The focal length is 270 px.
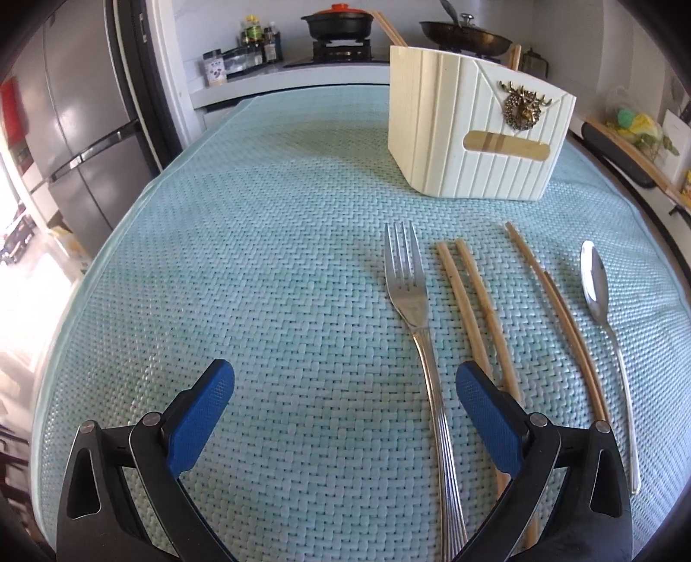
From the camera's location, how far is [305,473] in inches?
3.83

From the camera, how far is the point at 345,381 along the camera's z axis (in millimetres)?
124

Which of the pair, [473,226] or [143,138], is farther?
[143,138]

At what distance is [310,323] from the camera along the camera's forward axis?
146 mm

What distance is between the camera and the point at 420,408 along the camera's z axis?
0.372 feet

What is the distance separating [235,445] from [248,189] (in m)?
0.217

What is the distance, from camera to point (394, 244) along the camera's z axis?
0.575ft

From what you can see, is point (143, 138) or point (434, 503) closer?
point (434, 503)

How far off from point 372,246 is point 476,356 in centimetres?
9.7

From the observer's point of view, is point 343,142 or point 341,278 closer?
point 341,278

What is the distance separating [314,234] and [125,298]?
0.164 metres

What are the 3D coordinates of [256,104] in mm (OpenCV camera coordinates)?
(-188, -393, 458)

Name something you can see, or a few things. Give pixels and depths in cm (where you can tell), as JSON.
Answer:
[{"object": "light blue woven mat", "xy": [259, 260], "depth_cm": 17.6}, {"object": "spoon", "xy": [596, 281]}, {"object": "cream utensil holder", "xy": [475, 130], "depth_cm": 15.6}, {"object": "fork", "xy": [408, 294], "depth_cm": 15.1}]

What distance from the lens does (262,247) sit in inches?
7.23

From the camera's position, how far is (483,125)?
0.151m

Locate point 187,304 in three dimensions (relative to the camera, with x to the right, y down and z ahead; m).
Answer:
(-0.104, 0.012, 0.156)

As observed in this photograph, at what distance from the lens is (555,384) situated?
108 mm

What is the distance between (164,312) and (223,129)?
376 mm
